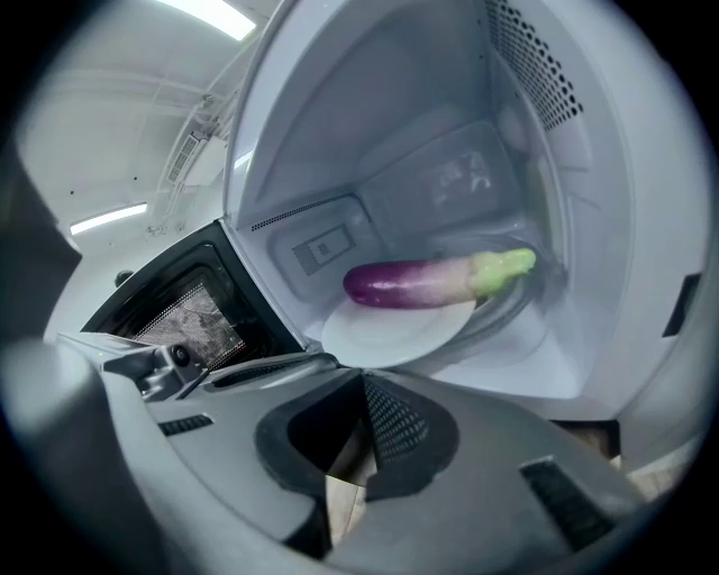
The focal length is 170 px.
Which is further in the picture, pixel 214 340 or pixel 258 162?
pixel 214 340

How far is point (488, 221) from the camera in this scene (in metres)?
0.23

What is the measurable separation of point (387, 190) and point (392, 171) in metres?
0.04

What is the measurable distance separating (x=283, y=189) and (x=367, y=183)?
205 millimetres

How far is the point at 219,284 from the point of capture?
0.18 meters

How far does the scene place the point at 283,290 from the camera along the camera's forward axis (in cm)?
22.0

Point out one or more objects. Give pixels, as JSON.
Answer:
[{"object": "white plate", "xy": [392, 335]}, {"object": "purple eggplant", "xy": [421, 280]}]

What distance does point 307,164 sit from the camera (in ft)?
0.45

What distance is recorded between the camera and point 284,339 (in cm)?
22.6

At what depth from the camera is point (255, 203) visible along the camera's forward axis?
148 mm

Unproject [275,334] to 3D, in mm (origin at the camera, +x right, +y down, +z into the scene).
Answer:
(-120, 72, 219)

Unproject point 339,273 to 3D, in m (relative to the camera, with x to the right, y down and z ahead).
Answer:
(-0.039, -0.018, 0.313)

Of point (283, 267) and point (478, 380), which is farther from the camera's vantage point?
point (283, 267)

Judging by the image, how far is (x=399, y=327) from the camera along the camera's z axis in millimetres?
134

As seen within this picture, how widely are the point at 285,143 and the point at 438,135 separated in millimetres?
229

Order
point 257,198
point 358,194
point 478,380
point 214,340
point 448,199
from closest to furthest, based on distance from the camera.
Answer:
point 478,380 < point 257,198 < point 214,340 < point 448,199 < point 358,194

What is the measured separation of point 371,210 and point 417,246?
0.408 feet

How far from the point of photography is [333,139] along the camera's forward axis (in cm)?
11.7
